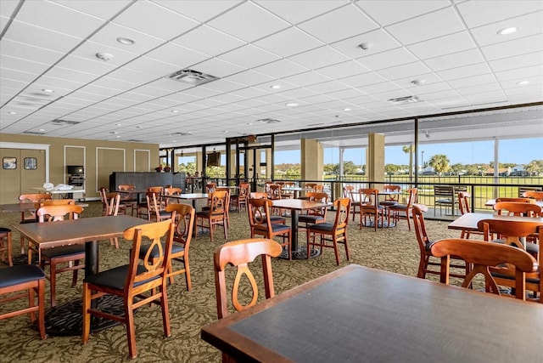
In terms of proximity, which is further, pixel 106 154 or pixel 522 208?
pixel 106 154

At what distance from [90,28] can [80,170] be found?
42.5 ft

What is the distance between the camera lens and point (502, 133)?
1130 cm

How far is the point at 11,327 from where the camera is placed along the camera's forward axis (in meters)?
2.78

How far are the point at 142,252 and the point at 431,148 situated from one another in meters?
12.9

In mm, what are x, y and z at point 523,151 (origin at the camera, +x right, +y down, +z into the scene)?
(8758, -1030, 11203)

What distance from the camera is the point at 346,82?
582 cm

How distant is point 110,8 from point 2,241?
4.05 m

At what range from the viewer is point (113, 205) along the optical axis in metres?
5.67

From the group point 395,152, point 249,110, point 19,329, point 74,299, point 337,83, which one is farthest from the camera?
point 395,152

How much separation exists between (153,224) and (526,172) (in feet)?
42.9

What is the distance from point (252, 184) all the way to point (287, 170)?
14.6 feet

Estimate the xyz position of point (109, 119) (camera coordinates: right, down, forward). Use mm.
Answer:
(-4791, -1836, 9570)

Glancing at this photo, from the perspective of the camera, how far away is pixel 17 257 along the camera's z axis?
4.93 m

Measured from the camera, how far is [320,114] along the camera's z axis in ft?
29.1

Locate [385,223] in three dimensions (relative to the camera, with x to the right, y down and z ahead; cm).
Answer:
(282, 103, 799)

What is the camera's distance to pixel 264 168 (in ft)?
47.5

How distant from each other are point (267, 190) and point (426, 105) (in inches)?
217

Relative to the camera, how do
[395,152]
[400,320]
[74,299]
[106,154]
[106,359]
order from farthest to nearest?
[106,154] > [395,152] > [74,299] > [106,359] > [400,320]

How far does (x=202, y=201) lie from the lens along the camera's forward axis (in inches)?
547

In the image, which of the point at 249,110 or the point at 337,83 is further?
the point at 249,110

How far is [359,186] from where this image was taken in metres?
10.7

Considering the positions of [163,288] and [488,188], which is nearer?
[163,288]
